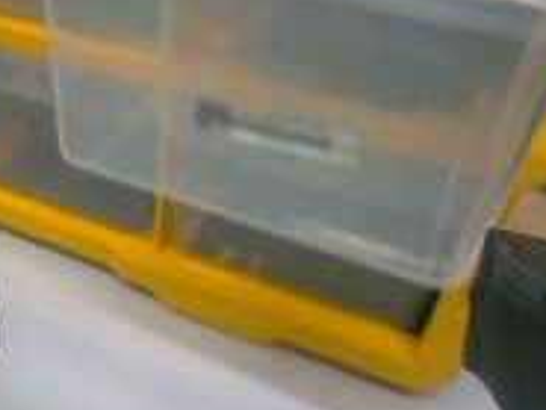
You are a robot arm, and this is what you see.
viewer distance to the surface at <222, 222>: 27.9 cm
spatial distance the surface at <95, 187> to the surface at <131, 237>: 2.9 cm
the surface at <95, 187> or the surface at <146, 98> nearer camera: the surface at <146, 98>
